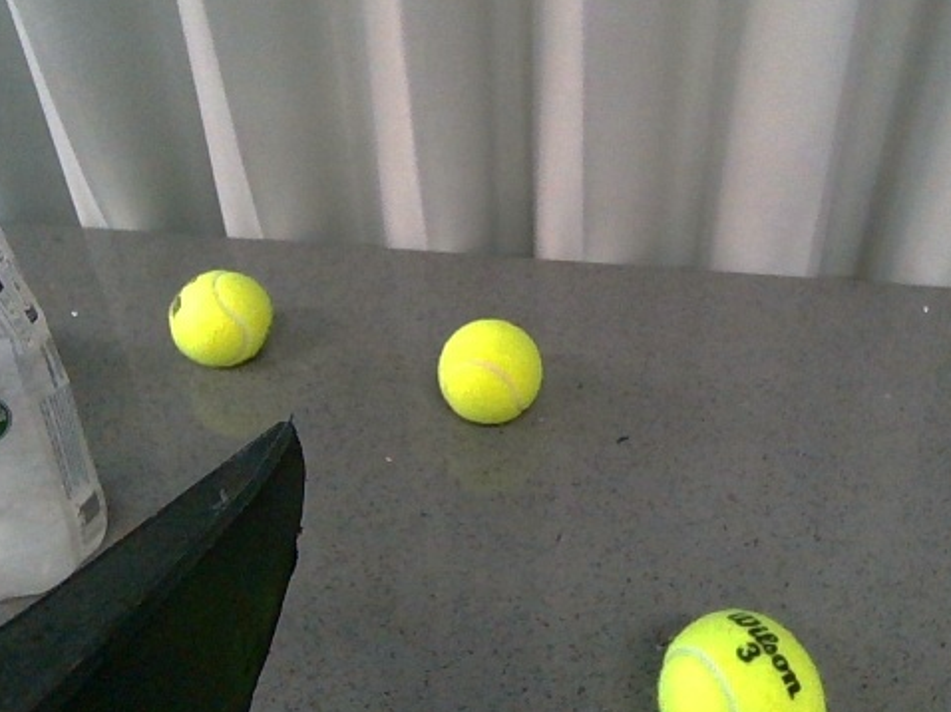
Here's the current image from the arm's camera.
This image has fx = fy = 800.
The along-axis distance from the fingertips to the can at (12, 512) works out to 0.18 meters.
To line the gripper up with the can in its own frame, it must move 0.21 meters down.
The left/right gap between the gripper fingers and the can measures 0.26 meters to the left.
